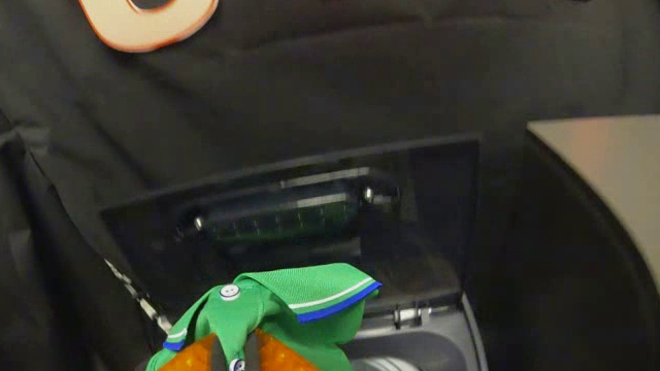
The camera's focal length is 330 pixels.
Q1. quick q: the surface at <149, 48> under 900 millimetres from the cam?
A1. yes

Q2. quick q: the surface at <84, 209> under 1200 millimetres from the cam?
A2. yes

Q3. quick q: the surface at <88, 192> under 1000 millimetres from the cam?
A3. yes

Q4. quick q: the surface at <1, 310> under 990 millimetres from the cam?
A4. yes

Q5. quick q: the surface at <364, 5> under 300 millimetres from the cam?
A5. no

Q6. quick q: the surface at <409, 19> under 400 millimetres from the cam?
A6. no

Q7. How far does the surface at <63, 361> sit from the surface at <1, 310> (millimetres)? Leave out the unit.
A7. 245

